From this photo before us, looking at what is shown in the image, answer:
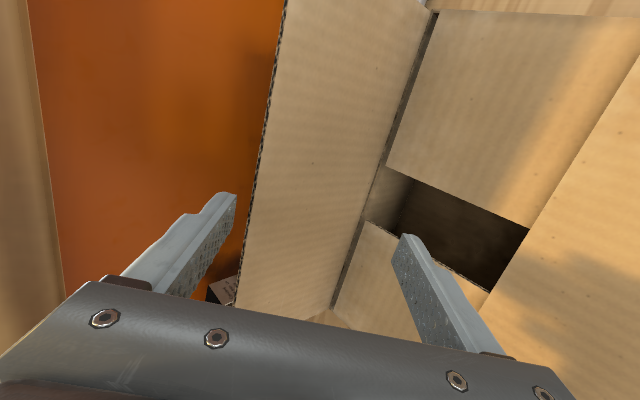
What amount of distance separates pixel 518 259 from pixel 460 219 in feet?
0.347

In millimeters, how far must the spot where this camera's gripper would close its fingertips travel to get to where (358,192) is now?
78

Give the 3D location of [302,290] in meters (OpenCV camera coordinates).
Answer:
(-0.015, 0.076, 0.233)

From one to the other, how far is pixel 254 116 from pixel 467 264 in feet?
1.061

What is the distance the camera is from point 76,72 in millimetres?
246

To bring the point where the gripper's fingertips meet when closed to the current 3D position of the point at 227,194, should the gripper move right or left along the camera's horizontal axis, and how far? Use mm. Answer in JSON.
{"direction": "left", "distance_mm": 45}

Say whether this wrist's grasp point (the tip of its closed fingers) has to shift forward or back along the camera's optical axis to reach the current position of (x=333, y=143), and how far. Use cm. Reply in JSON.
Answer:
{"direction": "forward", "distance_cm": 2.6}

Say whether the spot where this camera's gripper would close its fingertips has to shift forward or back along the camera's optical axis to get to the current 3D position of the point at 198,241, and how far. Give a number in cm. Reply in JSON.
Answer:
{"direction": "back", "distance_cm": 5.1}

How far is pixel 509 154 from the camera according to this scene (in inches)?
6.47

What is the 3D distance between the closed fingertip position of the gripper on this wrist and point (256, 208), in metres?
0.039

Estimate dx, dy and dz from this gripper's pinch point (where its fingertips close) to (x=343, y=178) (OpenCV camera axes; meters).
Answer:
(0.018, -0.032, 0.048)

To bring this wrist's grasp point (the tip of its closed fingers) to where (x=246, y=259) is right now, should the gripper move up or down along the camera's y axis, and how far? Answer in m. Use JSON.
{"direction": "down", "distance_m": 0.021}

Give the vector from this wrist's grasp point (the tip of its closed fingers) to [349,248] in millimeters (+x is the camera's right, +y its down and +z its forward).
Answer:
(28, 28, 103)

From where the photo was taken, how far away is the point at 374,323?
0.808ft

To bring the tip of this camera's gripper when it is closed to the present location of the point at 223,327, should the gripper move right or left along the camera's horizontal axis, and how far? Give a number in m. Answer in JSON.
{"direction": "left", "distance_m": 0.018}

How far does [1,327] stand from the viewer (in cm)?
9.3

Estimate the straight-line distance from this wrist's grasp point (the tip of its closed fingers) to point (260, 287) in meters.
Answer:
0.076

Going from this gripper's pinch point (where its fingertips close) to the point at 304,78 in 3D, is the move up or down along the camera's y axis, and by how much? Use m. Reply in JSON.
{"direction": "up", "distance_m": 0.079}

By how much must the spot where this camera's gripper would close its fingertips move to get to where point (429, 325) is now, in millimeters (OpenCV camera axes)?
(44, 32, -44)

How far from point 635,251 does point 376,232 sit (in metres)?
0.144
